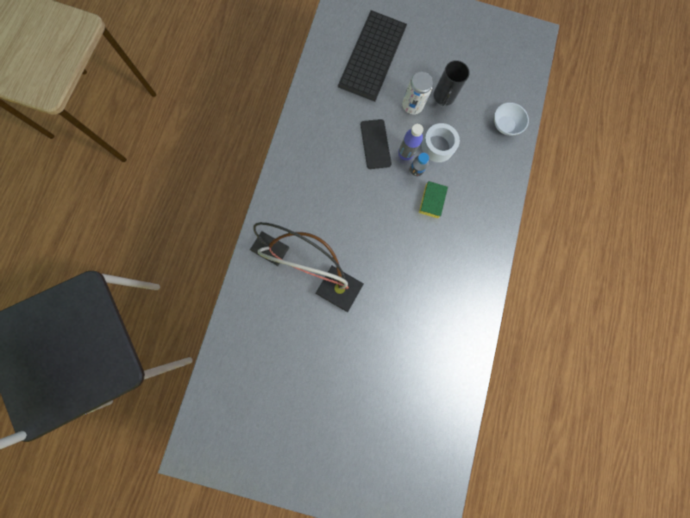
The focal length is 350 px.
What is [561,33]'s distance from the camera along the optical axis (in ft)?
6.593

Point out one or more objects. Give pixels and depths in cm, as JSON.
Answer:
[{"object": "keyboard", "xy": [372, 55], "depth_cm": 112.6}, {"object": "sponge", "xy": [433, 199], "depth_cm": 104.3}, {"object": "phone", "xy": [375, 144], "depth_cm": 108.3}, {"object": "bottle", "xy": [419, 165], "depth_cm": 100.5}]

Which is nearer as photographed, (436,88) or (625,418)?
(436,88)

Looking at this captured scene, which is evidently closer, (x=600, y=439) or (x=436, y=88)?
(x=436, y=88)

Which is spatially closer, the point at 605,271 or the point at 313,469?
the point at 313,469

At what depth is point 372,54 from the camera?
3.692 ft

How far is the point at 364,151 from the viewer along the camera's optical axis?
1.082m

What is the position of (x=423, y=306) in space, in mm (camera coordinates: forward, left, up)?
(1017, -230, -140)

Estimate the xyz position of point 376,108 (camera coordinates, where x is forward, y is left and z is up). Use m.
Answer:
(1.112, -0.100, 0.480)

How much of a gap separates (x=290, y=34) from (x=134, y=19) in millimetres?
838

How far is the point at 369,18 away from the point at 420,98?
368mm

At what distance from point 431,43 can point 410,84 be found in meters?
0.268

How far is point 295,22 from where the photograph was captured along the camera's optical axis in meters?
1.927

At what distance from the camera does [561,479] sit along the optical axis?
5.300 ft

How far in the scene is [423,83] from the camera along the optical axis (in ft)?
3.291

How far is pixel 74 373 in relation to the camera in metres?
1.151

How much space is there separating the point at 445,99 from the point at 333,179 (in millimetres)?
411

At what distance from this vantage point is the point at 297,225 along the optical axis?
1.036 metres
